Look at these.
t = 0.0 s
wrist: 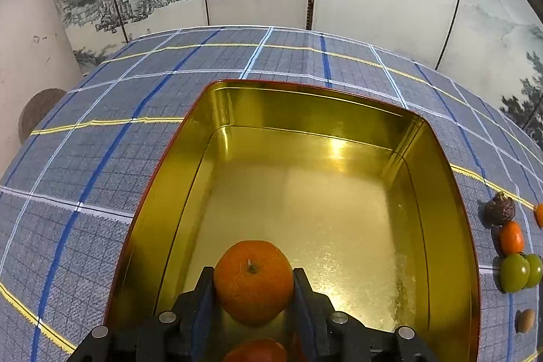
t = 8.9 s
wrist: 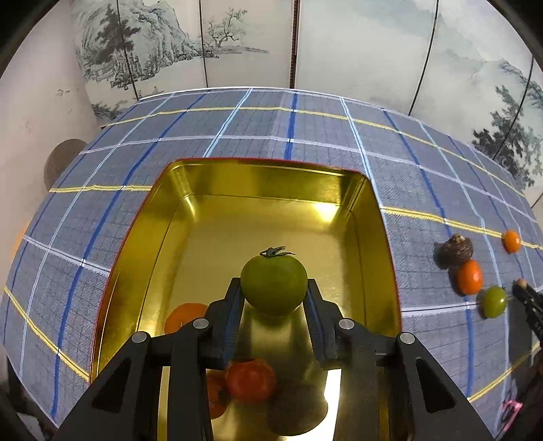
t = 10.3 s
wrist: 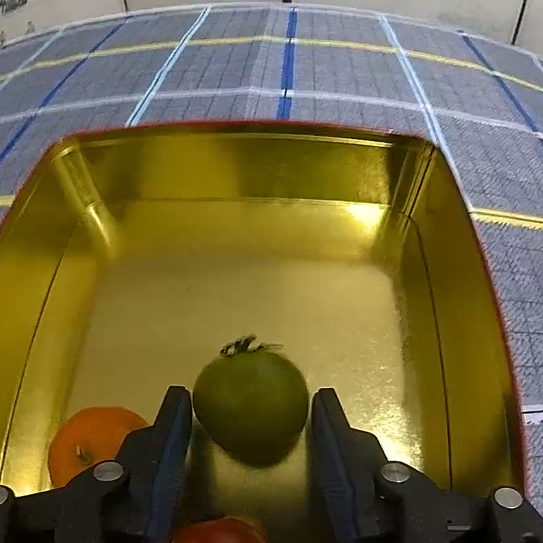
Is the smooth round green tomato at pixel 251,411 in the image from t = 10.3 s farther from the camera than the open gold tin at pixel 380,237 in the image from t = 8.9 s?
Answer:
Nope
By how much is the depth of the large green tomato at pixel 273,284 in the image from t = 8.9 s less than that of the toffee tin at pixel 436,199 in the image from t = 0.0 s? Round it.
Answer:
2 centimeters
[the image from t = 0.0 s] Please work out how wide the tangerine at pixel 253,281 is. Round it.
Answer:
About 4 centimeters
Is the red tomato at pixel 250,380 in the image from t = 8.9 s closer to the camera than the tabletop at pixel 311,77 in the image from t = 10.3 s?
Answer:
Yep
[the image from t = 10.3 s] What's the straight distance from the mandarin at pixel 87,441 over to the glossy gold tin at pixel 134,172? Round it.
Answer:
About 12 centimeters
